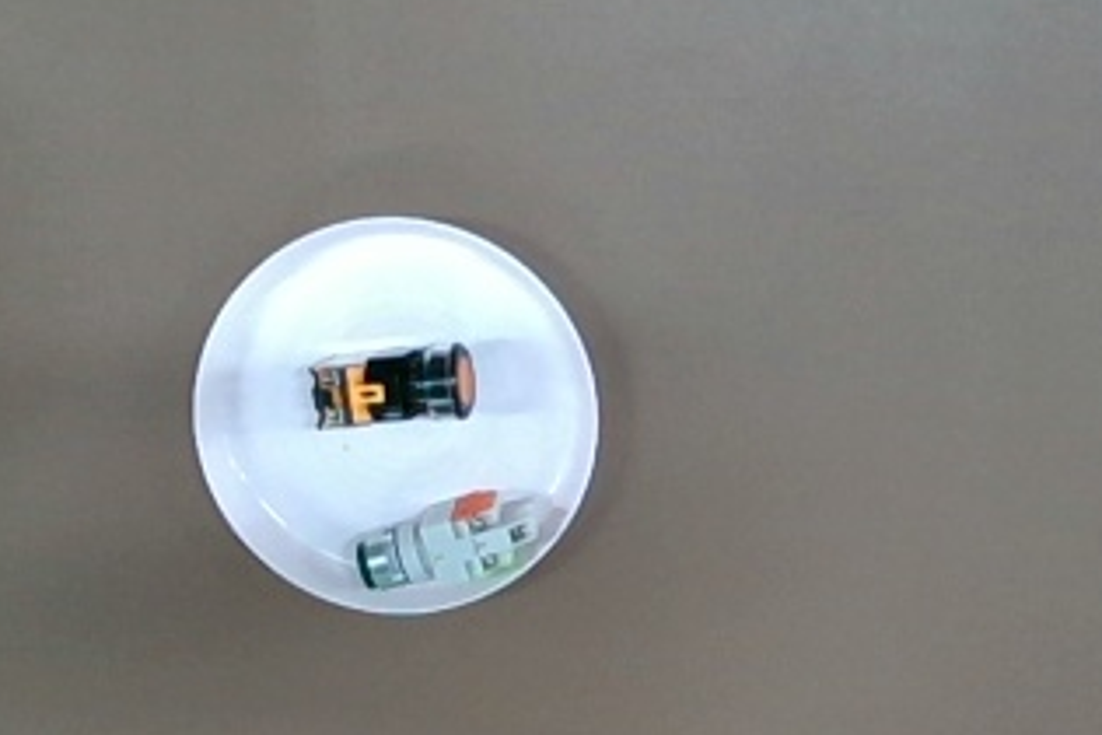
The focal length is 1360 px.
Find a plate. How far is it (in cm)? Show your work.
Position in the image: (390, 281)
Edge pixels: (194, 416), (596, 416)
Size in pixels = 596 − 194 = 402 px
True size ≈ 18.3 cm
Distance = focal length × true size ÷ size in pixels = 1360 × 18.3 ÷ 402 = 61.9 cm
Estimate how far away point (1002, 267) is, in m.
0.617
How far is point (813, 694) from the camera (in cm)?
65.3
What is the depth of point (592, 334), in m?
0.627
